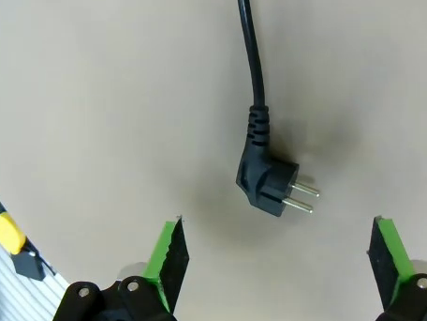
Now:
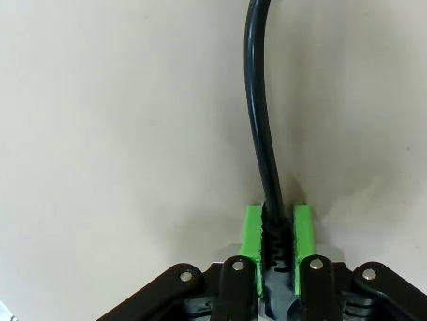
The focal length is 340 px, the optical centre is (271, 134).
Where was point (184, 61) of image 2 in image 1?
[206, 17]
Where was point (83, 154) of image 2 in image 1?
[138, 96]
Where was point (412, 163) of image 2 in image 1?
[372, 62]
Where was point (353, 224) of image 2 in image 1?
[341, 115]
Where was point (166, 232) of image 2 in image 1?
[204, 146]
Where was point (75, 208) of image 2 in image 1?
[131, 144]
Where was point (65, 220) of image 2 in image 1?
[122, 157]
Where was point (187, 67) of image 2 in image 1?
[208, 20]
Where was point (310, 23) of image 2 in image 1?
out of view
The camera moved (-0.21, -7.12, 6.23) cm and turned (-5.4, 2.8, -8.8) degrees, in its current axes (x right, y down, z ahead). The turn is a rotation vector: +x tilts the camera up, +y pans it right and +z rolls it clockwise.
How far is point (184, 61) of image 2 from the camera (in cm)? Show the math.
Same point in image 1: (206, 17)
Lens distortion: too large to triangulate
Estimated depth ≈ 13.9 cm
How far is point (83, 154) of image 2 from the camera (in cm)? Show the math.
Same point in image 1: (138, 96)
Lens distortion: too large to triangulate
Estimated depth ≈ 15.3 cm
